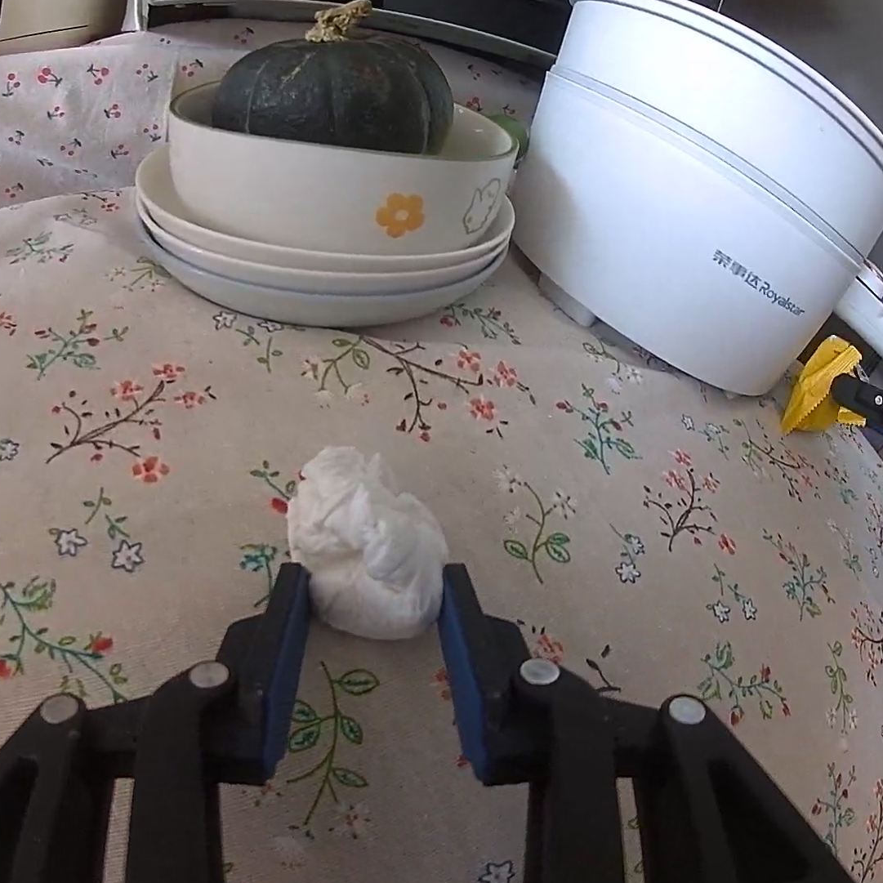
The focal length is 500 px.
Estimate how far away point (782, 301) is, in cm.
17.0
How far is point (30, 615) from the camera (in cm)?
10.4
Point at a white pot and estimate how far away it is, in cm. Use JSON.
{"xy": [648, 229], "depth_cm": 18.4}
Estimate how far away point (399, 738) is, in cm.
10.7
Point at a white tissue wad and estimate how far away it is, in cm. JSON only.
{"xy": [372, 550], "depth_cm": 10.8}
